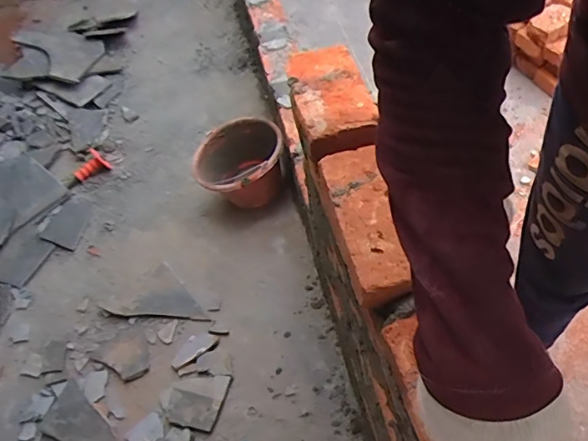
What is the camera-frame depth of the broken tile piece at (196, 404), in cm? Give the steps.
Edges: (160, 399), (224, 399)
Actual span across the line of sight ~ 14.1 cm
Span in pixels = 224 - 160 = 64 px
Focal length ~ 480 px
Distance from the camera = focal length * actual span / span in pixels = 480 * 14.1 / 64 = 105.8 cm
